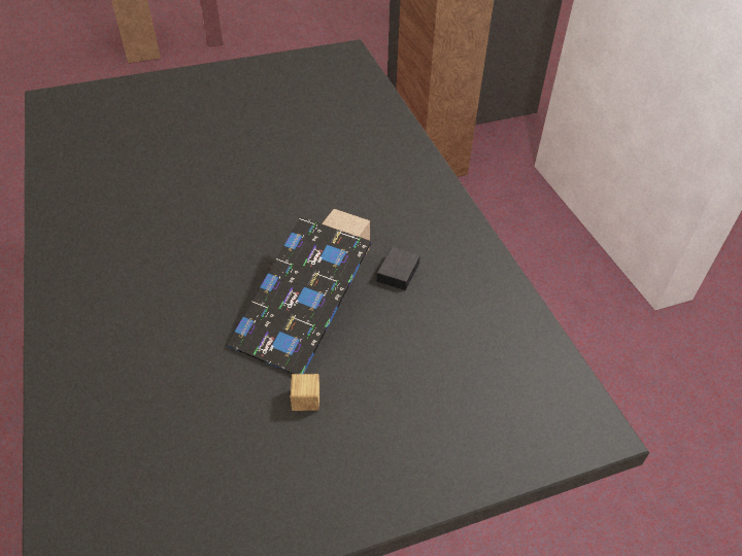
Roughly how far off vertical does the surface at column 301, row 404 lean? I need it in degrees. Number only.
0
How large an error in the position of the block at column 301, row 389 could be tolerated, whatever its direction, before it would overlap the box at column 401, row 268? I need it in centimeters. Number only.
17.4
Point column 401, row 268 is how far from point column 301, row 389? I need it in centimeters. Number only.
22.2
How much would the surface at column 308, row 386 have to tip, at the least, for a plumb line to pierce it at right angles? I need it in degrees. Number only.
0
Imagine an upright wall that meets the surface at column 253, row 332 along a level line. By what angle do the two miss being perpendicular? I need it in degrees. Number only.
18
